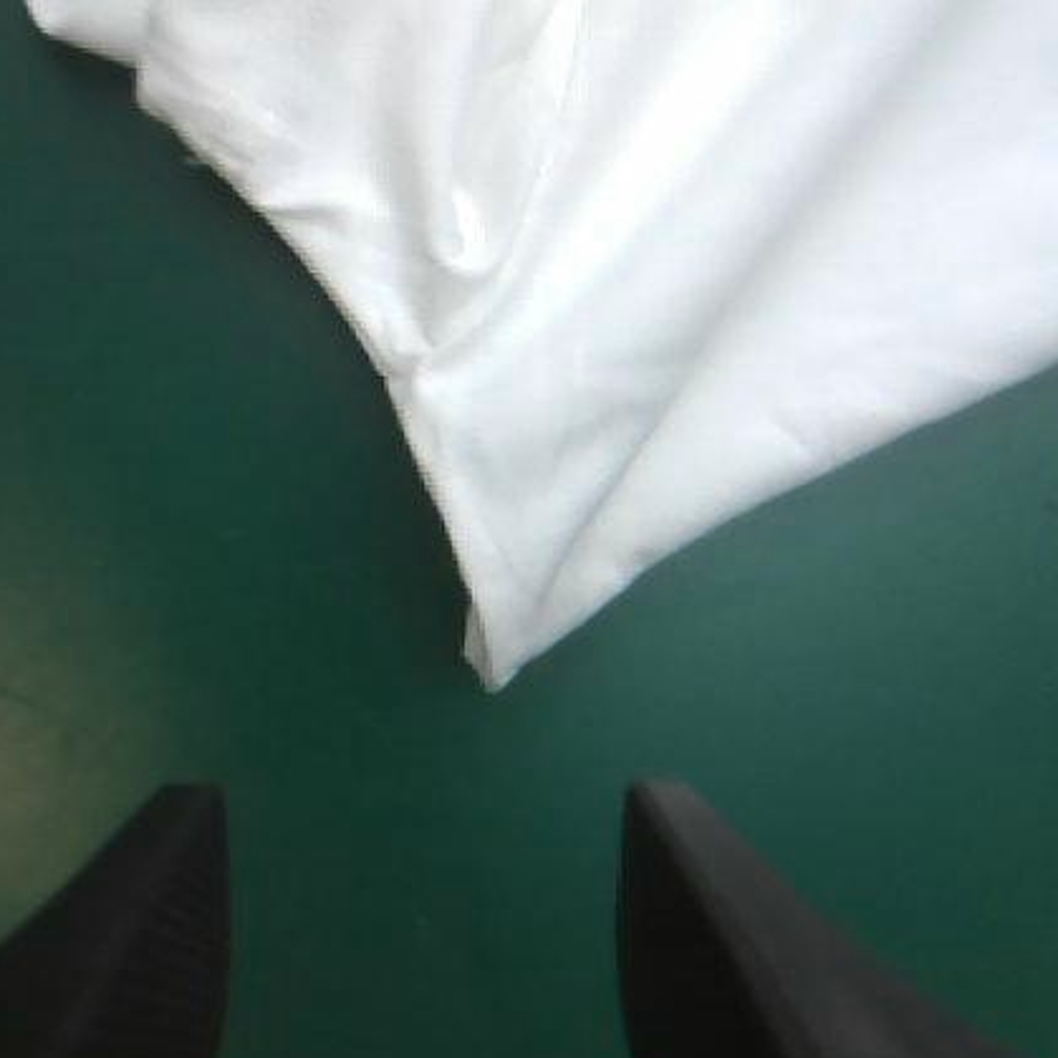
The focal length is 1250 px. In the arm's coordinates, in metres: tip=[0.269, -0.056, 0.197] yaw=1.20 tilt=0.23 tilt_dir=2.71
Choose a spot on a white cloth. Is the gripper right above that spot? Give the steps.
White cloth: pixel (660, 253)
Where the gripper would land: (420, 624)
Error right in the image ≈ 0.041 m
Error up in the image ≈ 0.065 m
Image right, in the arm's axes = (cos(yaw), sin(yaw)) = (cos(1.20), sin(1.20)) = (0.362, 0.932)
Image up, in the arm's axes = (-sin(yaw), cos(yaw)) = (-0.932, 0.362)
Move = error right * image right + error up * image up = 0.041 * (0.362, 0.932) + 0.065 * (-0.932, 0.362) = (-0.046, 0.062) m
New position = tip + move = (0.269, -0.056) + (-0.046, 0.062) = (0.223, 0.006) m
Distance to move = sqrt((-0.046)^2 + 0.062^2) = 0.077 m
Lined up (within 0.02 m)? 0.077 >= 0.02, so no
